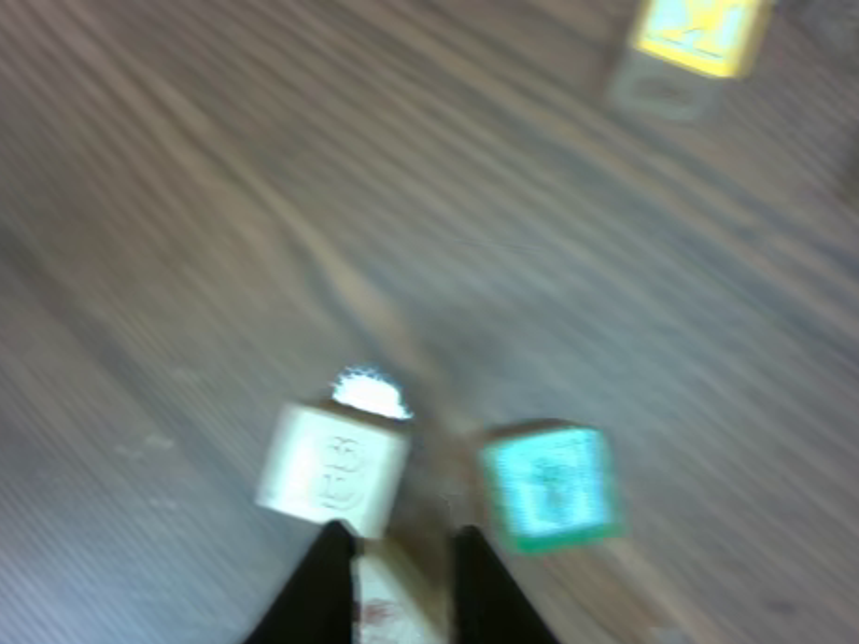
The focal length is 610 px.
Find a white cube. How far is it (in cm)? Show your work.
Position in the image: (338, 450)
Opposite edges: (317, 521), (351, 412)
Apparent size = sqrt((351 - 317)**2 + (521 - 412)**2) = 114 px
Physical size ~ 3.0 cm
Depth = focal length * physical size / apparent size = 610 * 3.0 / 114 = 16.1 cm
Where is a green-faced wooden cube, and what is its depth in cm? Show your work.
Position in the image: (549, 475)
Opposite edges: (540, 430), (564, 546)
Apparent size = sqrt((564 - 540)**2 + (546 - 430)**2) = 118 px
Physical size ~ 3.1 cm
Depth = focal length * physical size / apparent size = 610 * 3.1 / 118 = 16.0 cm
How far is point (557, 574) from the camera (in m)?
0.188
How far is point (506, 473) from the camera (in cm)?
16.2
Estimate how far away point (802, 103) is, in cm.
20.1
